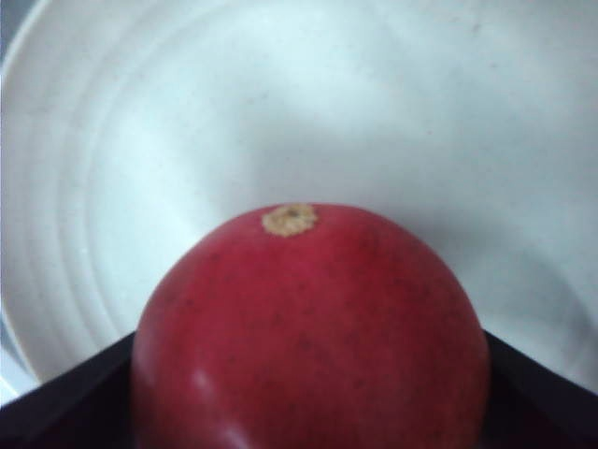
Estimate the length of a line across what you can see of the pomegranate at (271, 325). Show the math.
True span ~ 6.8 cm
Edges: (138, 325), (479, 325)
Span in the image = 479 - 138 = 341 px
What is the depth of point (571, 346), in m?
0.125
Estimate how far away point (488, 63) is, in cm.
10.6
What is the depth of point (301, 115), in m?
0.120
